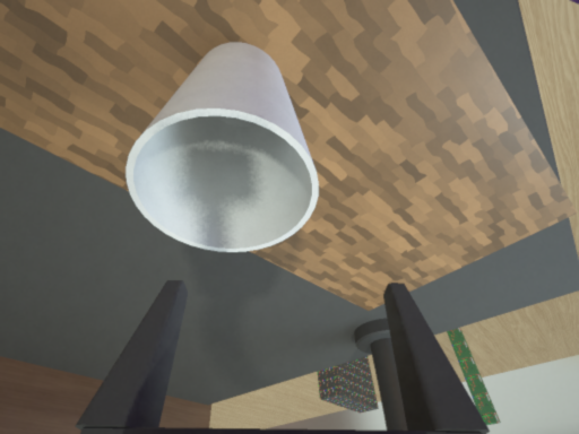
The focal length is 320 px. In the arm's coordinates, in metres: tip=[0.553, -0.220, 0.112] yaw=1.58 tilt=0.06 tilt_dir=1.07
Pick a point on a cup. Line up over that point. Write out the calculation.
Cup: pixel (225, 157)
Spot straight below the gripper: (278, 108)
Offset right in the picture ≈ -0.037 m
Offset up in the picture ≈ -0.021 m
Picture right, in the arm's axes = (cos(yaw), sin(yaw)) = (cos(1.58), sin(1.58)) = (-0.009, 1.000)
Picture up, in the arm's axes = (-sin(yaw), cos(yaw)) = (-1.000, -0.009)
Move = offset right × picture right + offset up × picture up = -0.037 × (-0.009, 1.000) + (-0.021) × (-1.000, -0.009) = (0.021, -0.037) m
New position = tip + move = (0.553, -0.220) + (0.021, -0.037) = (0.574, -0.257) m
Distance to move = √(0.021² + (-0.037)²) = 0.043 m
Already lined up (within 0.02 m)? 0.043 ≥ 0.02, so no
